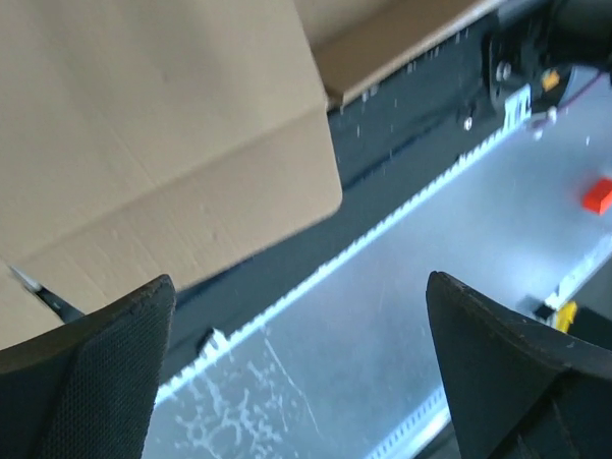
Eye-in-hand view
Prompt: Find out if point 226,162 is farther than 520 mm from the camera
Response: no

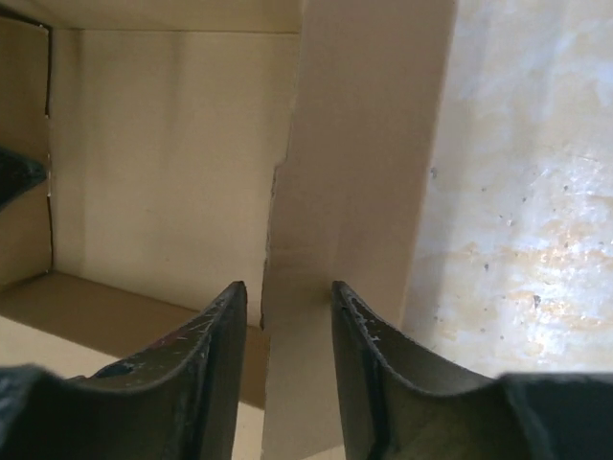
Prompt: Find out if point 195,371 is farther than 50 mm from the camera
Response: yes

